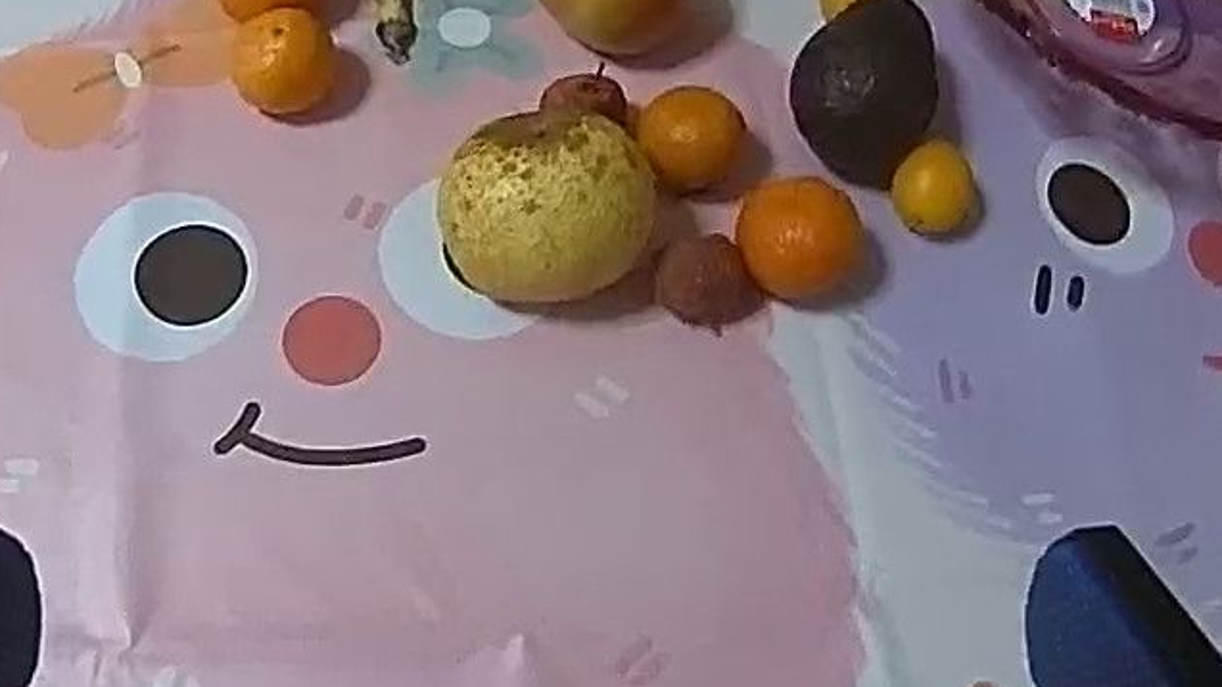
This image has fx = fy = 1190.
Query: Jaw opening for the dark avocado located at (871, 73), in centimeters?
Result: Just about 5.7cm.
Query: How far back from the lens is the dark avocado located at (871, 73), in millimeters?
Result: The camera is 419mm from the dark avocado located at (871, 73).
